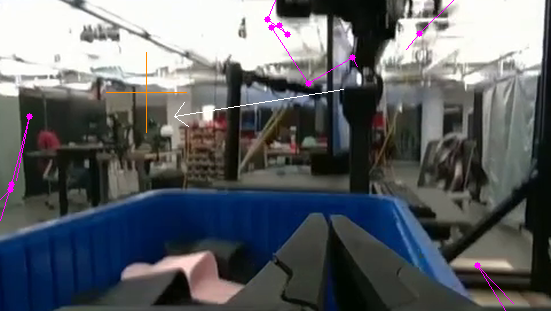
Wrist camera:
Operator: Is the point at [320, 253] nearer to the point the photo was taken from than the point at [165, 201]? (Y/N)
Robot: Y.
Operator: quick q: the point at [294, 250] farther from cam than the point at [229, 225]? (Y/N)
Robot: N.
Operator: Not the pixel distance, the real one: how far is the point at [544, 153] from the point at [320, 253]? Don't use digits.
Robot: Eighty centimetres.
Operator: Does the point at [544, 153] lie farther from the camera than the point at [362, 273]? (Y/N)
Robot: Y.
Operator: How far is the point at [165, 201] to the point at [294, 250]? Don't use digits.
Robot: Sixty-three centimetres.
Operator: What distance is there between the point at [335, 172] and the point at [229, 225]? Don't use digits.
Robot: Seventy-seven centimetres.
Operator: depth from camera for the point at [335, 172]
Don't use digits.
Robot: One hundred thirty-eight centimetres.
